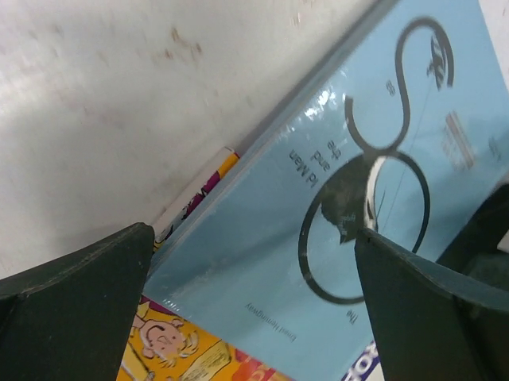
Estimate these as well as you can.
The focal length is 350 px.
Moving sideways at a steady speed, the light-blue book would exit the picture quickest by heading which way, right or left?
Answer: right
From the wrist camera's view, on which side of the gripper, right or left, could another object sit while sharing the light-blue book's side?
Answer: right
Is the black circle drawing in the direction the gripper goes when it moves right in the camera image?
Answer: yes
Would you need to add to the black circle drawing's x-coordinate to reach the centre's x?
Answer: no
